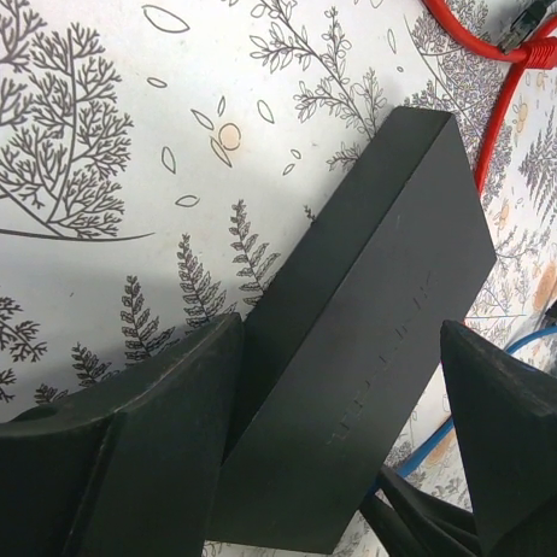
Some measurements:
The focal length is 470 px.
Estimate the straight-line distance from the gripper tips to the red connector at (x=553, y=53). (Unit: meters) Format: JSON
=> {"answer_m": 0.178}
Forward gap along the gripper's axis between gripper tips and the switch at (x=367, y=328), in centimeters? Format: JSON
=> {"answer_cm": 1.0}
